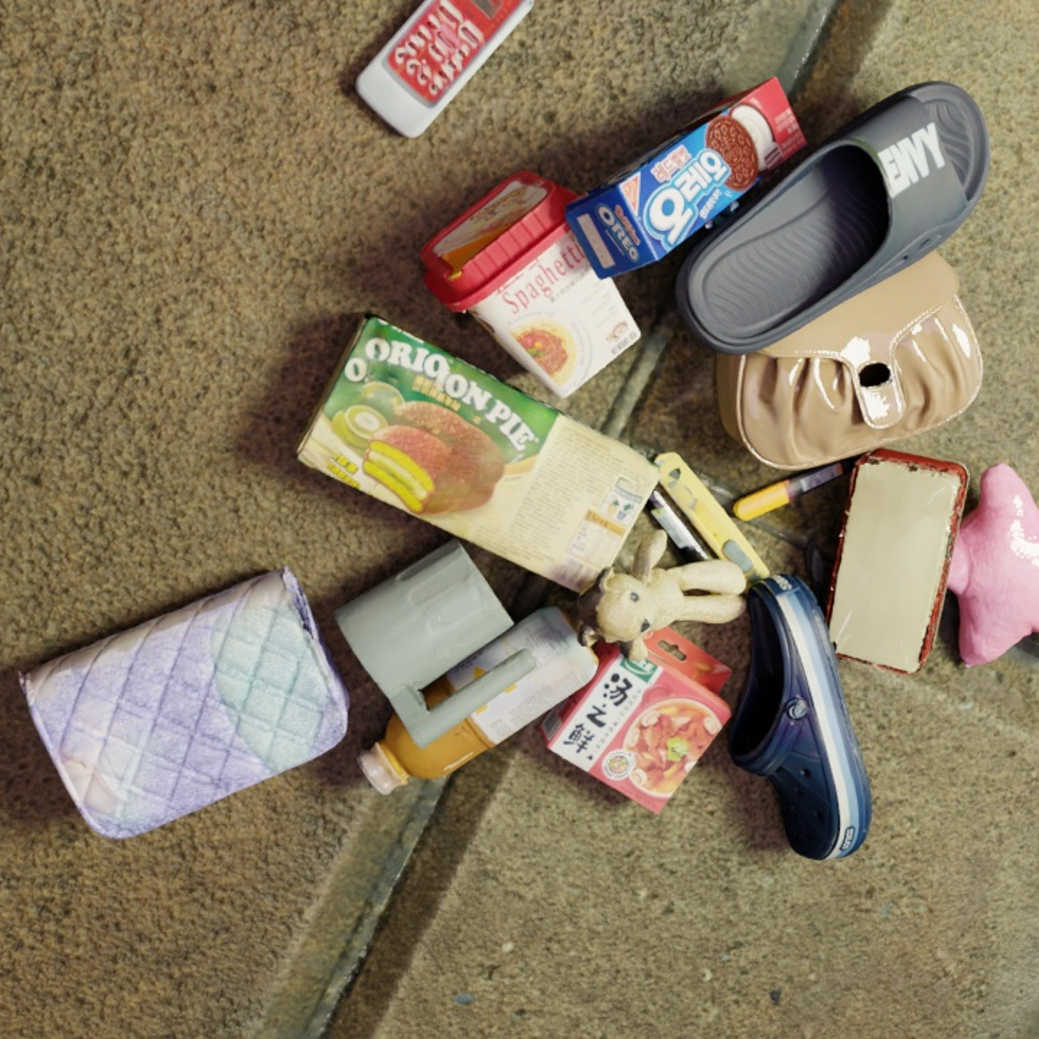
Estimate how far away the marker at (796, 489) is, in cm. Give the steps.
Edges: (731, 514), (851, 465)
Actual size across the line of sight ≈ 10.5 cm
Apparent size = sqrt((851 - 731)^2 + (514 - 465)^2) = 130 px
Focal length ≈ 1320 px
Distance from the camera = focal length * actual size / apparent size = 1320 * 10.5 / 130 = 106.6 cm
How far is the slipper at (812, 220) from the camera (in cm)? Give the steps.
Edges: (697, 337), (983, 116)
Actual size across the line of sight ≈ 25.1 cm
Apparent size = sqrt((983 - 697)^2 + (337 - 116)^2) = 361 px
Distance from the camera = focal length * actual size / apparent size = 1320 * 25.1 / 361 = 91.8 cm
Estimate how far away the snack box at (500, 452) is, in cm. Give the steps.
Edges: (329, 383), (630, 533)
Actual size across the line of sight ≈ 24.5 cm
Apparent size = sqrt((630 - 329)^2 + (533 - 383)^2) = 336 px
Distance from the camera = focal length * actual size / apparent size = 1320 * 24.5 / 336 = 96.2 cm
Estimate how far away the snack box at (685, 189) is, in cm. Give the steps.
Edges: (583, 253), (794, 114)
Actual size across the line of sight ≈ 17.3 cm
Apparent size = sqrt((794 - 583)^2 + (253 - 114)^2) = 253 px
Distance from the camera = focal length * actual size / apparent size = 1320 * 17.3 / 253 = 90.3 cm
